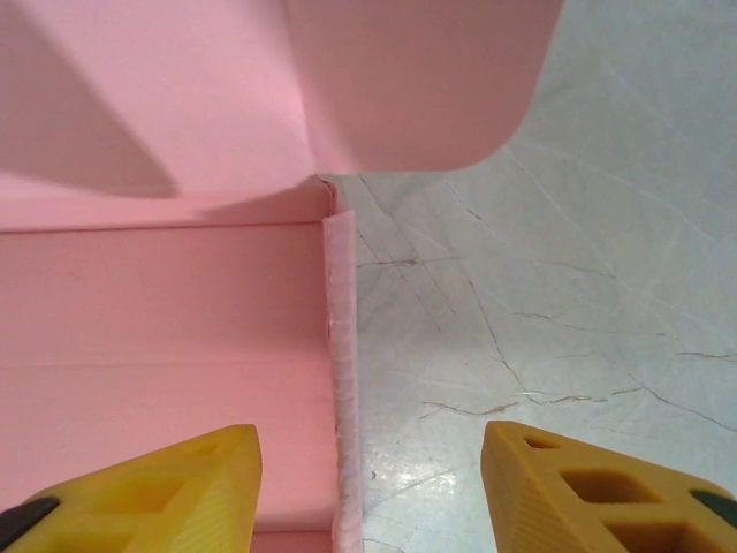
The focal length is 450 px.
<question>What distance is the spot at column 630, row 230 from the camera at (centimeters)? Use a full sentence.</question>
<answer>The spot at column 630, row 230 is at a depth of 13.5 centimeters.</answer>
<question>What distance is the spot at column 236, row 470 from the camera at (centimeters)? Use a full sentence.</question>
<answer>The spot at column 236, row 470 is at a depth of 7.8 centimeters.</answer>
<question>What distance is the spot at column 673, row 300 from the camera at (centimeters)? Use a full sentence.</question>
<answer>The spot at column 673, row 300 is at a depth of 13.7 centimeters.</answer>
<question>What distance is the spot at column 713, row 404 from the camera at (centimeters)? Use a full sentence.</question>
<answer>The spot at column 713, row 404 is at a depth of 14.1 centimeters.</answer>
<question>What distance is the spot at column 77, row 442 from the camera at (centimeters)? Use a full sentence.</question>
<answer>The spot at column 77, row 442 is at a depth of 14.5 centimeters.</answer>
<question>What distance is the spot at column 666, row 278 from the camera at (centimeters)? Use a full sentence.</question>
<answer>The spot at column 666, row 278 is at a depth of 13.7 centimeters.</answer>
